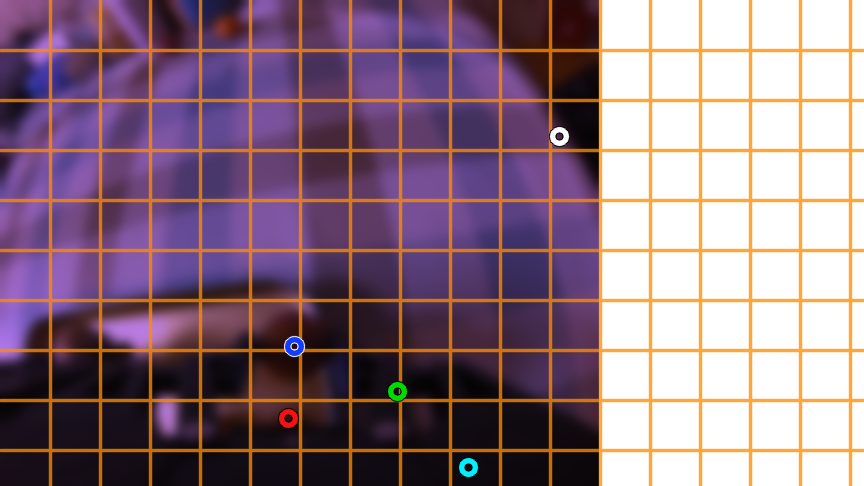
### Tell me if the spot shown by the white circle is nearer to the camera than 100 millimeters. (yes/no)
No.

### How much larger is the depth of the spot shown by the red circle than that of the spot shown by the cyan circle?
161 millimeters.

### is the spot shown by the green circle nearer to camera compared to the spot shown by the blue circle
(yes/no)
Yes.

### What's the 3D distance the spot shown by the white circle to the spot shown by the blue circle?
324 millimeters.

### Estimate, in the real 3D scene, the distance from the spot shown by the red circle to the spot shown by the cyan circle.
185 millimeters.

